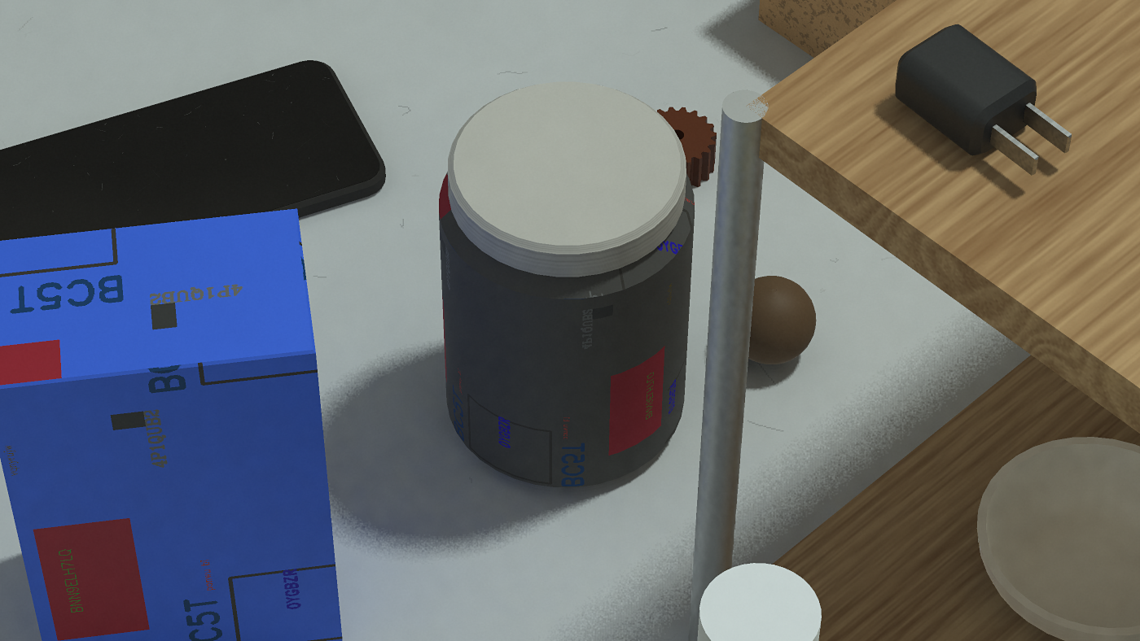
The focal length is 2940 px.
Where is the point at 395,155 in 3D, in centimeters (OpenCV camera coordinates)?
(-6.8, -6.4, 114.5)

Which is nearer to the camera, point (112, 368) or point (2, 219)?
point (112, 368)

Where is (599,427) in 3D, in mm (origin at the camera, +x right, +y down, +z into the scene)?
(10, 37, 1009)

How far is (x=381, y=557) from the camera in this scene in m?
1.019

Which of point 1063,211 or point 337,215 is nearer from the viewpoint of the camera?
point 1063,211

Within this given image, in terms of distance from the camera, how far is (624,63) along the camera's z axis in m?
1.180

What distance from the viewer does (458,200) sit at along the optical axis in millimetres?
959

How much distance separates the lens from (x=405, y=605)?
1.006 m

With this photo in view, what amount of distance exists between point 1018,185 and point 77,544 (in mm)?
327

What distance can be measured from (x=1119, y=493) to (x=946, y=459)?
0.203ft

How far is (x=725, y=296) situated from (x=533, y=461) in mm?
188

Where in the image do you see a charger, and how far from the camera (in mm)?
(974, 96), 781 mm

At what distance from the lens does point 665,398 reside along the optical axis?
40.27 inches

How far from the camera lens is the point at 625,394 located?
1.001 metres

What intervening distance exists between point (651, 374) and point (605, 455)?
38 mm

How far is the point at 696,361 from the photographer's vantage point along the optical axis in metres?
1.078

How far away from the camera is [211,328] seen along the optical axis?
0.880 metres

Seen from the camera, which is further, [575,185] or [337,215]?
[337,215]
